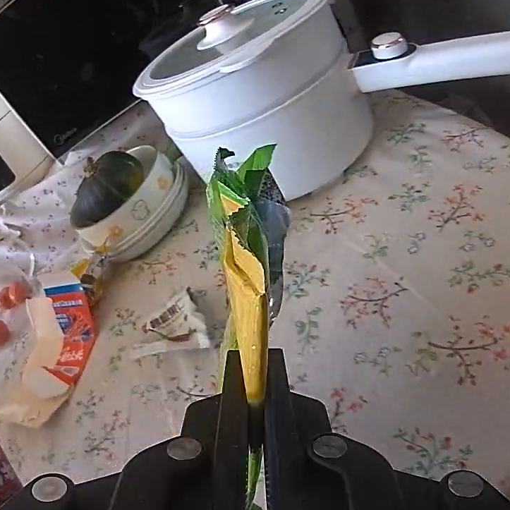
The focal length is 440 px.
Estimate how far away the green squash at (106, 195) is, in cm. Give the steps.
True span ≈ 9.1 cm
Endpoints: (99, 221), (120, 151)
Span in pixels = √((120 - 99)² + (221 - 151)²) = 73 px
Depth = focal length · true span / span in pixels = 440 · 9.1 / 73 = 54.8 cm
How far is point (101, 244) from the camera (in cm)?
49.8
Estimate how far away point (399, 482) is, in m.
0.073
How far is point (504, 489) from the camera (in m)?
0.194
